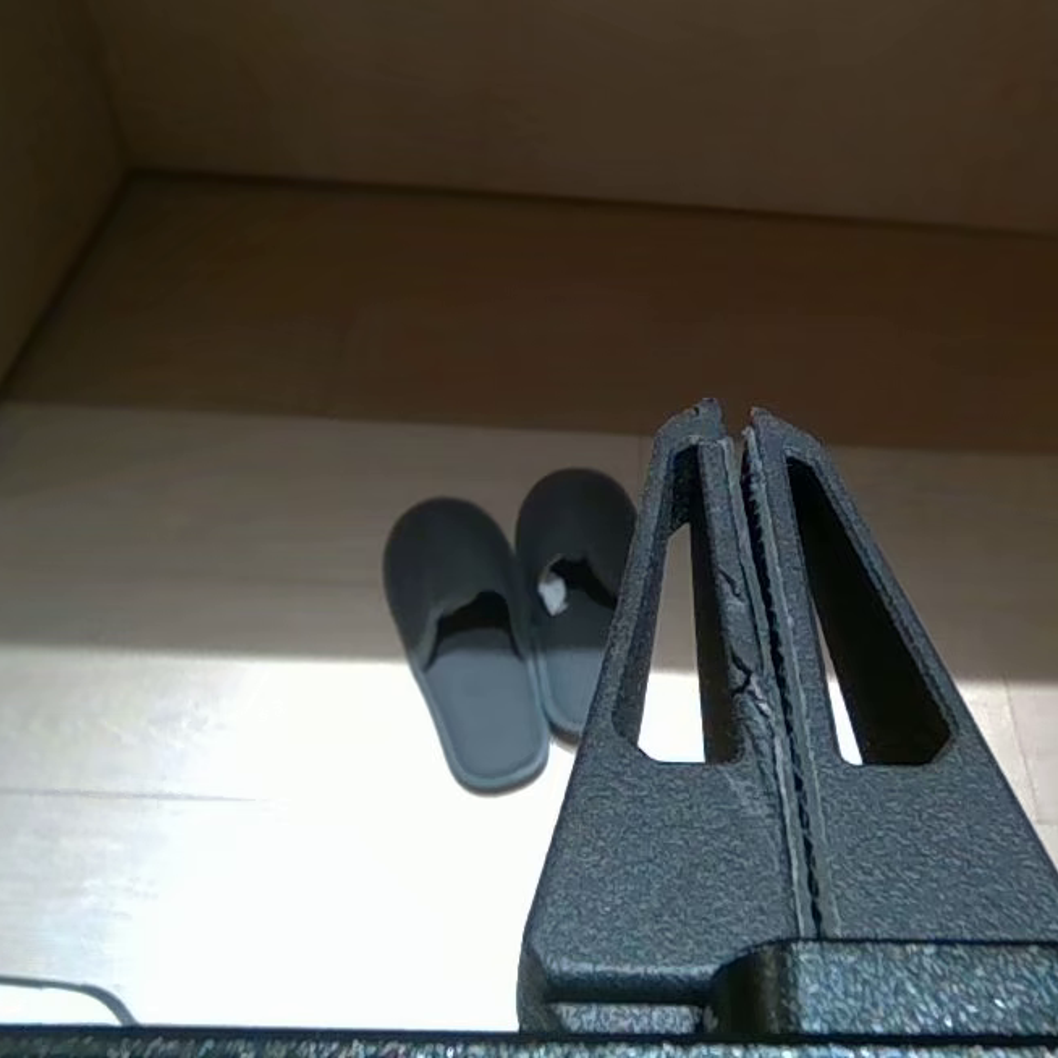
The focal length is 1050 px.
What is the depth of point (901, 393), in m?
1.109
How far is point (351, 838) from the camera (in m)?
0.754
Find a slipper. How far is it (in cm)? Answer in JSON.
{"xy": [452, 575], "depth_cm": 83.6}
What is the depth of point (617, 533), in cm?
89.3
